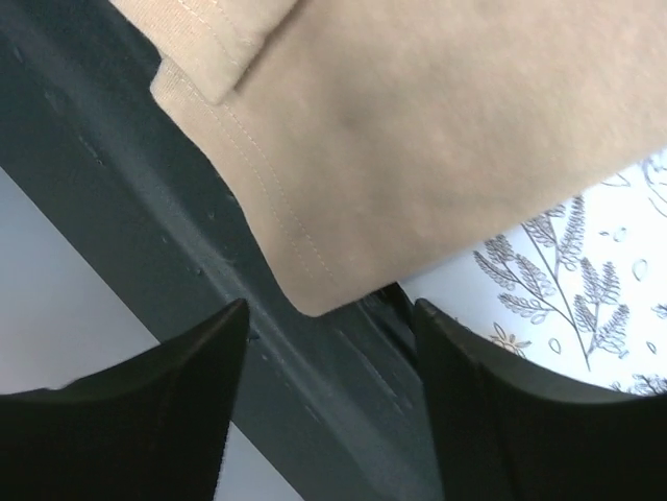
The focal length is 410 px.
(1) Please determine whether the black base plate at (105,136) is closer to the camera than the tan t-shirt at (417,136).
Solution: No.
